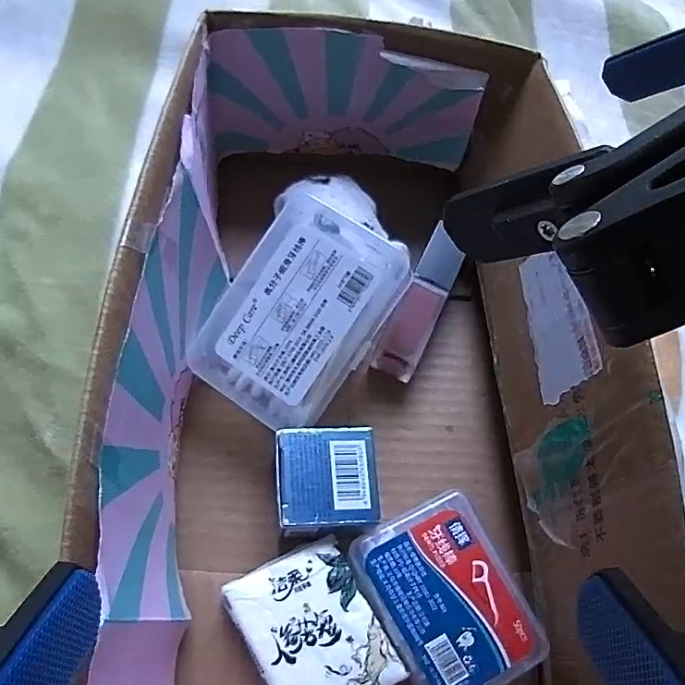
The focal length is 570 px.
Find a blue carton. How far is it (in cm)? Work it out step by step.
Pixel: (327, 477)
Opposite edges: (324, 428), (329, 533)
Size in the image = sqrt((329 - 324)^2 + (533 - 428)^2) = 105 px
Real size ≈ 4.0 cm
Distance = focal length * real size / size in the image = 570 * 4.0 / 105 = 21.7 cm
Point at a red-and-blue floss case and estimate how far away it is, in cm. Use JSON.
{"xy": [452, 616], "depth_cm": 19.9}
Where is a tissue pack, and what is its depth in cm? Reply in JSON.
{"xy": [309, 634], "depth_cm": 19.3}
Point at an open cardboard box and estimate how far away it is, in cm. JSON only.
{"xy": [605, 491], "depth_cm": 18.2}
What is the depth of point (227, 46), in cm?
22.5
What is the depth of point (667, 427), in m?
0.16
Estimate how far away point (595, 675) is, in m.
0.17
